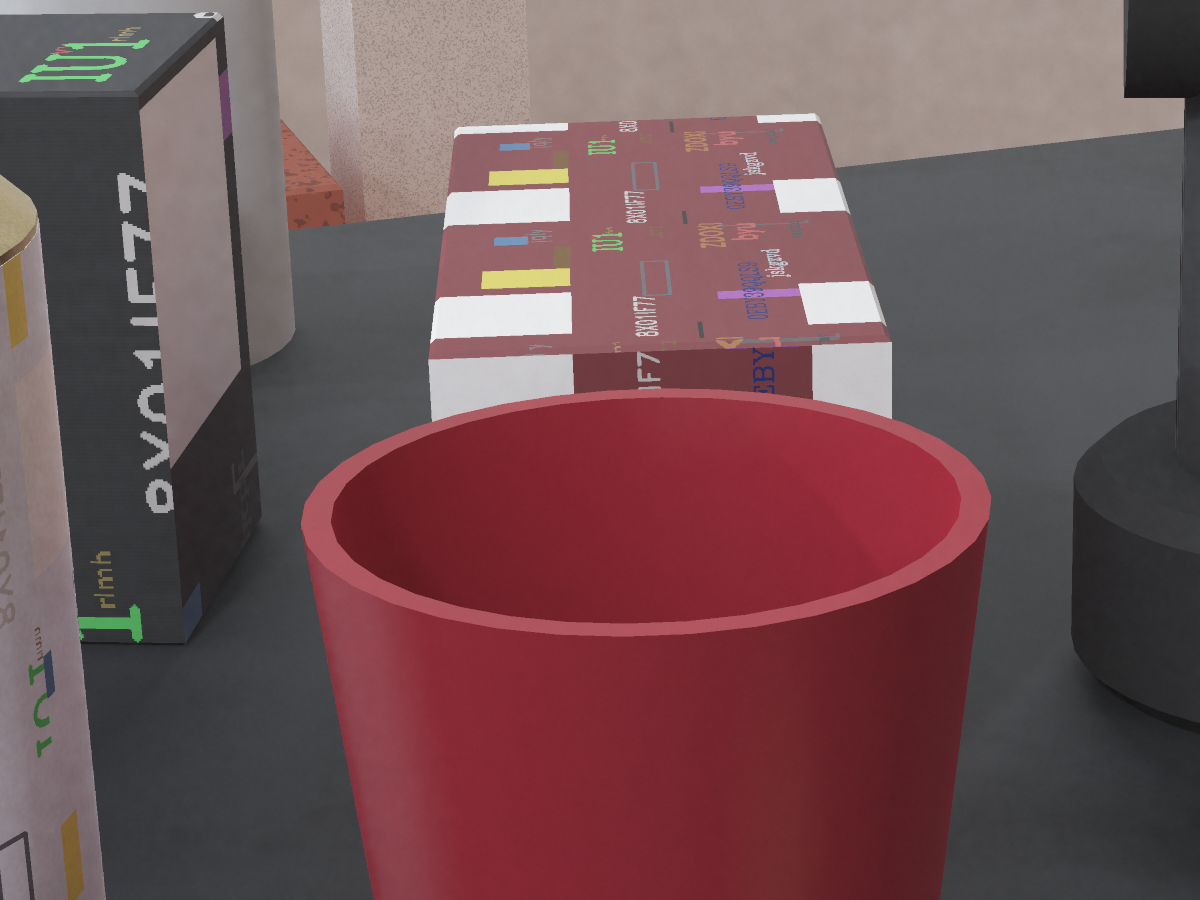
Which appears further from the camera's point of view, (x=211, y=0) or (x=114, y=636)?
(x=211, y=0)

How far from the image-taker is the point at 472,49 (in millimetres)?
2672

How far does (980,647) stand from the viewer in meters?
0.518

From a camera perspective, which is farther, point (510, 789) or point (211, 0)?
point (211, 0)

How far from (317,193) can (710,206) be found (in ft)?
6.407

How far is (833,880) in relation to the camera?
0.310 meters

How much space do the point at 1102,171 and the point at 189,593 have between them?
1.096 ft

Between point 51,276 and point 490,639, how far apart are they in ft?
0.760

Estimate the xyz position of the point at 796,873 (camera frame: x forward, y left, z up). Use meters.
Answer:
(0.307, -0.019, -0.041)

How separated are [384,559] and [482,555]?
0.016 m

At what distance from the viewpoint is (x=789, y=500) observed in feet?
1.159

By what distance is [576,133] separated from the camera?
1.810ft

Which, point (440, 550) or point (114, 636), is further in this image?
point (114, 636)

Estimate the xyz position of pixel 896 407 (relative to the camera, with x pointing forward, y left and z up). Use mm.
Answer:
(630, -58, 8)

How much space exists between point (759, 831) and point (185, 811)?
18.6cm

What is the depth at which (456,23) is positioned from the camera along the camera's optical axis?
2661mm

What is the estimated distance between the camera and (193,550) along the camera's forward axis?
534 millimetres

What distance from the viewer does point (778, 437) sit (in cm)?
35.2

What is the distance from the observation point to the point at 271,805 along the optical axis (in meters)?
0.473

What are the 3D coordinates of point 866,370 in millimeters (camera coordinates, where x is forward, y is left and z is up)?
(441, -37, 11)

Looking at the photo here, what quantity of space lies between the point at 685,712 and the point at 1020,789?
183mm

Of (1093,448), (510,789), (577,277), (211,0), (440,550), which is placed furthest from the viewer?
(211,0)

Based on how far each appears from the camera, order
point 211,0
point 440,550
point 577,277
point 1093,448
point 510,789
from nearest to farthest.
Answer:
1. point 510,789
2. point 440,550
3. point 577,277
4. point 1093,448
5. point 211,0
